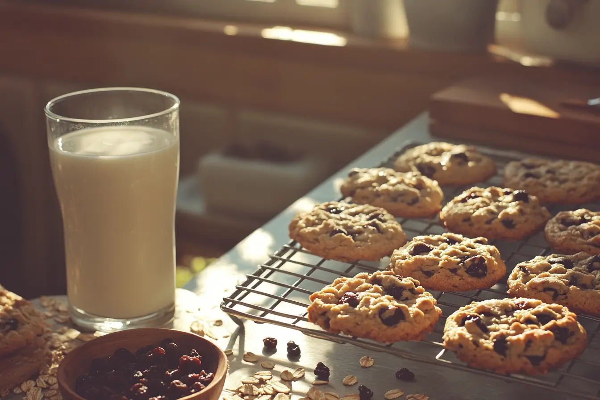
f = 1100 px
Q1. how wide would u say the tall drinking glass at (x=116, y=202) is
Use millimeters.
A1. 66 millimetres

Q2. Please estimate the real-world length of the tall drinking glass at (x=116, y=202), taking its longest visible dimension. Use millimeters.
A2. 140 millimetres

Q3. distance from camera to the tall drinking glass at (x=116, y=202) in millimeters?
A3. 632 millimetres

